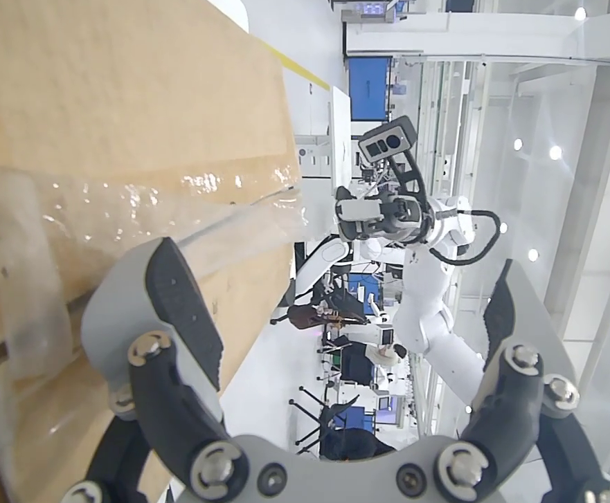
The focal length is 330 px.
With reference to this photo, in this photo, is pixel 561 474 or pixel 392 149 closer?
pixel 561 474

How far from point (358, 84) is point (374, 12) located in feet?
3.684

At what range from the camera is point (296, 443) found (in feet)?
13.096

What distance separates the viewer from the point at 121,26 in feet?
0.380

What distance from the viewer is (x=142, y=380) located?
0.074 meters

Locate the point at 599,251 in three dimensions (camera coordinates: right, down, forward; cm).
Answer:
(404.3, 0.5, 403.5)

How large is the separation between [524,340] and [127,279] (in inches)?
4.23

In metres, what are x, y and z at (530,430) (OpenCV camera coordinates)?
(0.045, 0.036, 0.061)

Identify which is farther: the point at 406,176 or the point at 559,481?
the point at 406,176

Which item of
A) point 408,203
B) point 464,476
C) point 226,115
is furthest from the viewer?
point 408,203

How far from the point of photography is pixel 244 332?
262 mm

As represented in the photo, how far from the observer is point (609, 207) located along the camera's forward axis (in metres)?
3.870

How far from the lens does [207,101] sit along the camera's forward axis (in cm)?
17.3

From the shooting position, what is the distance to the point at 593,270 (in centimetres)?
412.1

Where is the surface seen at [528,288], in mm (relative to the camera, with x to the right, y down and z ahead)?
(72, 12, 99)

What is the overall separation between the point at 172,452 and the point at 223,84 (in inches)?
7.26

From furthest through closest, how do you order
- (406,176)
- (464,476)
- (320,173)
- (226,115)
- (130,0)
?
1. (320,173)
2. (406,176)
3. (226,115)
4. (130,0)
5. (464,476)

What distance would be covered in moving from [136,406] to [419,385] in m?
6.314

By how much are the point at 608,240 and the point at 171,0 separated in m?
5.669

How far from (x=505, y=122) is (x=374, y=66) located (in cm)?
252.6

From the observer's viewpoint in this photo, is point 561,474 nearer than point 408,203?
Yes

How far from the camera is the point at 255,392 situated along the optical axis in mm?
2747

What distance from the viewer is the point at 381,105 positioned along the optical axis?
581.7 centimetres
